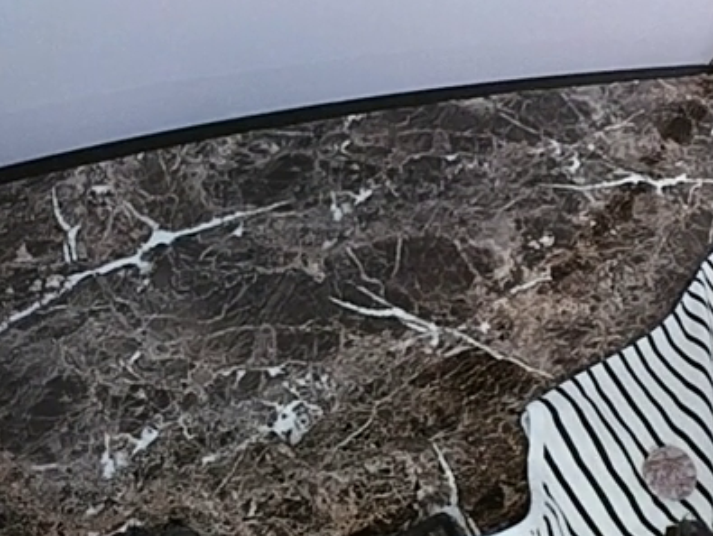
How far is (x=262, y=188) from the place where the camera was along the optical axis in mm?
476

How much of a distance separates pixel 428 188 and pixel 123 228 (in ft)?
0.804

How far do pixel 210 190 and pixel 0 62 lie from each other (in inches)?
7.48

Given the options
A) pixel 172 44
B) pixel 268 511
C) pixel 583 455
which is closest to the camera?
pixel 268 511

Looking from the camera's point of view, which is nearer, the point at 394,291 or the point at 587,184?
the point at 394,291

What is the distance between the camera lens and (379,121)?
1.764 feet

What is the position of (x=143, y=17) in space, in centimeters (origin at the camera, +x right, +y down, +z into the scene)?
(-15.6, -18.0, 40.6)

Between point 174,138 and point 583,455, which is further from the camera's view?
point 174,138

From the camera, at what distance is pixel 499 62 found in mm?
600

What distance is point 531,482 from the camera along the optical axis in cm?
37.8

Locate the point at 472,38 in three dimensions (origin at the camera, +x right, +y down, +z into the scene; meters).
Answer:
(0.110, -0.219, 0.559)

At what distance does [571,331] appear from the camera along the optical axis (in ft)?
1.497

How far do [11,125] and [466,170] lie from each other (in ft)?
1.253

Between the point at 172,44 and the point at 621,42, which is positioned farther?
the point at 621,42

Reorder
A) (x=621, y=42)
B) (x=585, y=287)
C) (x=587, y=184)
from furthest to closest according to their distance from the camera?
(x=621, y=42)
(x=587, y=184)
(x=585, y=287)

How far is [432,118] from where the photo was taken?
0.553m

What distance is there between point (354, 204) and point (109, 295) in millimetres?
199

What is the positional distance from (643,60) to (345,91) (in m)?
0.415

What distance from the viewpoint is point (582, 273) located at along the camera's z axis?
489mm

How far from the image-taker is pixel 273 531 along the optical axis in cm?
34.3

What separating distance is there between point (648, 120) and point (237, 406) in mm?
535

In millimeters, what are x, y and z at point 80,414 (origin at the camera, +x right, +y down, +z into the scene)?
(-174, 92, 357)

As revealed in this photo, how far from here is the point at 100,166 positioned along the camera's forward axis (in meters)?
0.459
